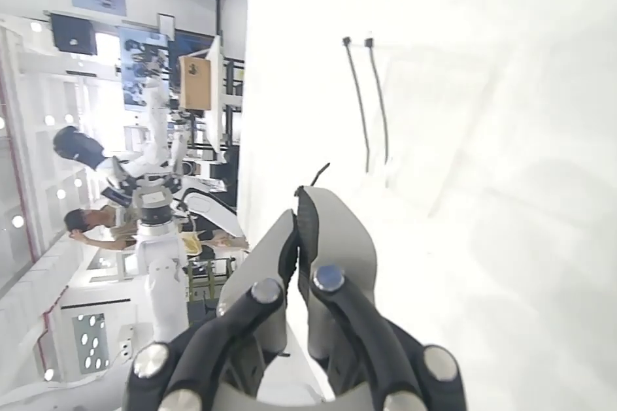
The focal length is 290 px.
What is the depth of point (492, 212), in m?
0.140
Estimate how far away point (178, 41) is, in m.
3.946
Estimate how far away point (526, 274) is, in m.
0.126
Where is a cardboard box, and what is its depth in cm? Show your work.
Location: (195, 72)
Endpoints: (195, 57), (195, 109)
Apparent size = 109 − 57 = 52 px
Physical size ≈ 28.9 cm
Depth = focal length × physical size / apparent size = 290 × 28.9 / 52 = 161.2 cm
